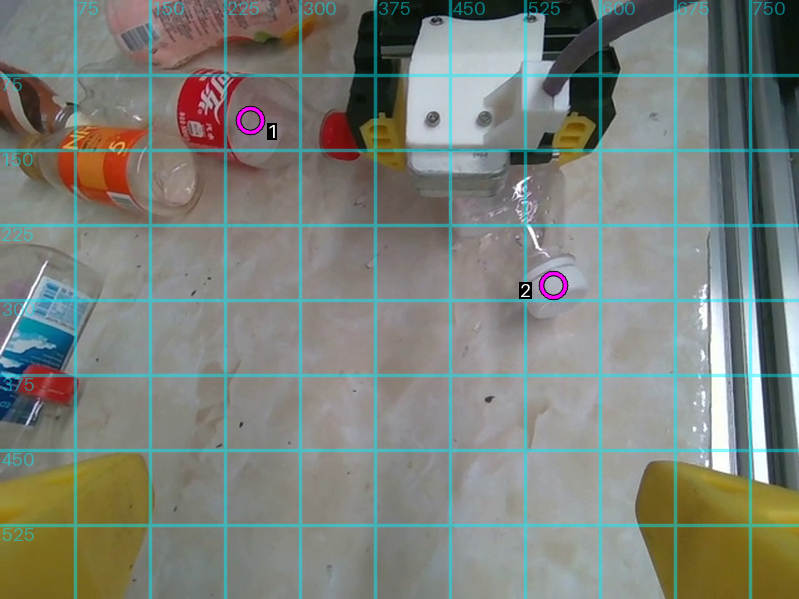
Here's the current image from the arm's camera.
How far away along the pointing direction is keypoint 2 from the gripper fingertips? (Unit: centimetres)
14.9
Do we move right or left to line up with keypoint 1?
left
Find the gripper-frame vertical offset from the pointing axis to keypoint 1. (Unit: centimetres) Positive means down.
-3.8
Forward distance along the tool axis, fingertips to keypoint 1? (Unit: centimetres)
28.8
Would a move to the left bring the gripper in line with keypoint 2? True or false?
false
